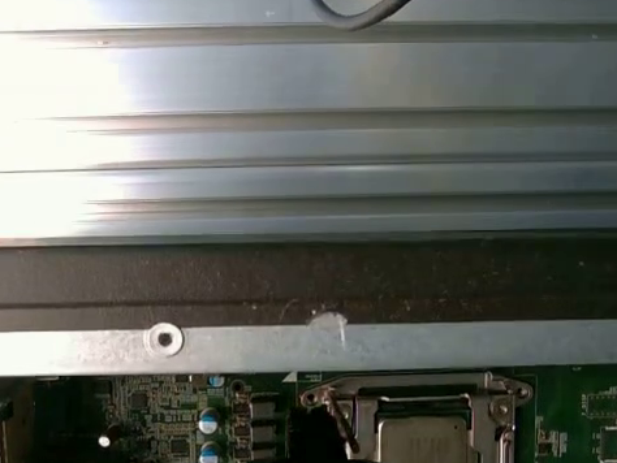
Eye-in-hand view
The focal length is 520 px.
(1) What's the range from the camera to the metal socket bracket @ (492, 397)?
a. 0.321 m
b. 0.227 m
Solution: b.
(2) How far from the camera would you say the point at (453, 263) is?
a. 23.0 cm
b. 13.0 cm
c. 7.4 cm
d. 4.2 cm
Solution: c.
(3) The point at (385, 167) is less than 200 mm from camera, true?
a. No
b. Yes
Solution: a.
